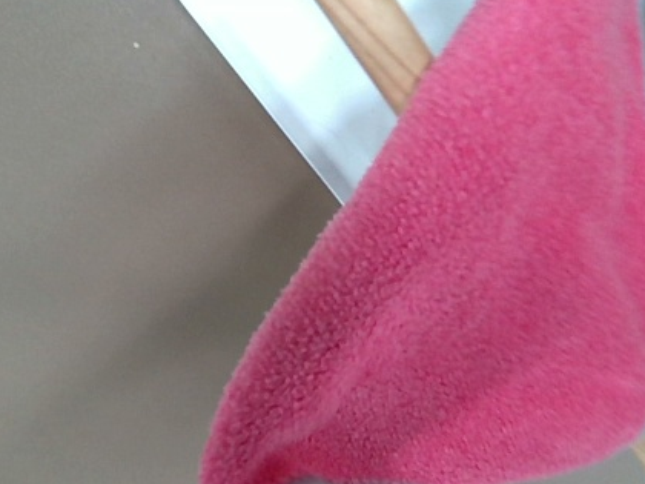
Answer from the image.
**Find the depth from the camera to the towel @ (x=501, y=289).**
About 0.170 m from the camera.

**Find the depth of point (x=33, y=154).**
About 0.258 m from the camera.

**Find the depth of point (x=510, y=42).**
About 0.183 m from the camera.

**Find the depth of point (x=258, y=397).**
About 0.133 m from the camera.

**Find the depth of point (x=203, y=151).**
About 0.268 m from the camera.

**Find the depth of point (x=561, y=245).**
About 0.181 m from the camera.

